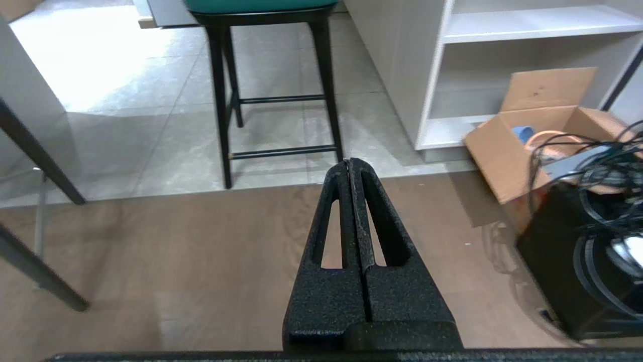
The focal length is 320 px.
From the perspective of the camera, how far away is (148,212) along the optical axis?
3.433ft

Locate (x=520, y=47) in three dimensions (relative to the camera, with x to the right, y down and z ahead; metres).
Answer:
(0.740, -0.509, 1.203)

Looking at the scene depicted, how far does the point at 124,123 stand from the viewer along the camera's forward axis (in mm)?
1424

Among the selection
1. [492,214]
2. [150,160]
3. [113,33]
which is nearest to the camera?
[492,214]

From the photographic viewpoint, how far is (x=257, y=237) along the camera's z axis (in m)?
0.967

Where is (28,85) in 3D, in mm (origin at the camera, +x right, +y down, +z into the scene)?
(-1193, -400, 1310)

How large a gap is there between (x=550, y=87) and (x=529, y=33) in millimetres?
205

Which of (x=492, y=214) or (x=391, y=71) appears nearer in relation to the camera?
(x=492, y=214)

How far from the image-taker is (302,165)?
3.906 feet

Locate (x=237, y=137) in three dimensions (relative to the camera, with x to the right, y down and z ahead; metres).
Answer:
(-0.346, -0.190, 1.327)

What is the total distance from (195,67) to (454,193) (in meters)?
1.533

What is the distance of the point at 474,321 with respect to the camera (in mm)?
769

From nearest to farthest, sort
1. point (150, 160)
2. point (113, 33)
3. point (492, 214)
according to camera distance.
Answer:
point (492, 214) → point (150, 160) → point (113, 33)

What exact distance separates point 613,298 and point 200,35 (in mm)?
2386

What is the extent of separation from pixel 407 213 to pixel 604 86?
719 mm

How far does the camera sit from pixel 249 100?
4.190 feet

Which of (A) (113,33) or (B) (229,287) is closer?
(B) (229,287)

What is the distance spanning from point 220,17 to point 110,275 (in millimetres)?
741

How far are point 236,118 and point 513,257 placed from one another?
1095 millimetres

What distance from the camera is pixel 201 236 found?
97.4cm

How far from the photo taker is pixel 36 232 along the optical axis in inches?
36.67

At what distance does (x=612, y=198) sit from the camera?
2.187ft

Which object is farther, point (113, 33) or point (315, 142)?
point (113, 33)
